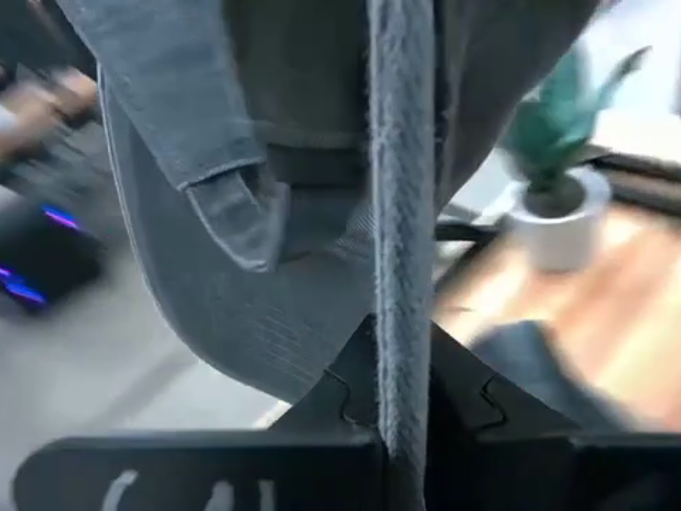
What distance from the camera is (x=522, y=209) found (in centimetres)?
51.6

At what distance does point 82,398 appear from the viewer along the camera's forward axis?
205.6 centimetres

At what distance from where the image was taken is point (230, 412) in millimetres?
1692

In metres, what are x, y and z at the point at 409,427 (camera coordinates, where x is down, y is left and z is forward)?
(0.024, -0.010, 0.064)

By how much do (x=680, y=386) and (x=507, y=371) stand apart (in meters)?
0.186

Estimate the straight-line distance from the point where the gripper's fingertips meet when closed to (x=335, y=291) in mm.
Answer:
51

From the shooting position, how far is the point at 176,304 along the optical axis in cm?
17.8

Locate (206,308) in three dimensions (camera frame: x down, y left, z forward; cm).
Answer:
(2.0, 5.0, 17.5)

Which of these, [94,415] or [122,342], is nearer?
[94,415]

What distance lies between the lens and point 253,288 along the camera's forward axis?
0.166 m

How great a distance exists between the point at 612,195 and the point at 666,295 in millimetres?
182

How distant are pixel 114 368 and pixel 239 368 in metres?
2.239

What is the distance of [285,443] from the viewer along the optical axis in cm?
3.4

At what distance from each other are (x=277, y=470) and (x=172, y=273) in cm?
15.0

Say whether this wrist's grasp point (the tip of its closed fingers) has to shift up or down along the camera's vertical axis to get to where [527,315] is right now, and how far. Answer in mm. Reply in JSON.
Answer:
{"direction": "down", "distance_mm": 47}

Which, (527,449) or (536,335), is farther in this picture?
(536,335)

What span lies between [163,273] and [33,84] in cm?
316.5

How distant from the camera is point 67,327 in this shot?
252.5 cm

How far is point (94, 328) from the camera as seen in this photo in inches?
95.46

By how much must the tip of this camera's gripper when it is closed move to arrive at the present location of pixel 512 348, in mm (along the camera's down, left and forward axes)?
(50, -114, 229)

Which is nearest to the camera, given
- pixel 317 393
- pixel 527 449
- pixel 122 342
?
pixel 527 449

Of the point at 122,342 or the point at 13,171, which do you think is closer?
the point at 122,342

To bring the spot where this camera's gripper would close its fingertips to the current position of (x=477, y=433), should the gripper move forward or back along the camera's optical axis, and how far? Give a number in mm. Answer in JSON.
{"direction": "back", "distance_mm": 51}

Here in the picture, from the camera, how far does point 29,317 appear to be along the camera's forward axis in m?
2.738

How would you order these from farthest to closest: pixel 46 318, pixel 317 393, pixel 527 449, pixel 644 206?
pixel 46 318 > pixel 644 206 > pixel 317 393 > pixel 527 449

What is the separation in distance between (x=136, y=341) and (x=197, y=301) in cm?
228.1

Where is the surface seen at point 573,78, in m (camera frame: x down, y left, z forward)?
(-0.171, -0.226, 0.432)
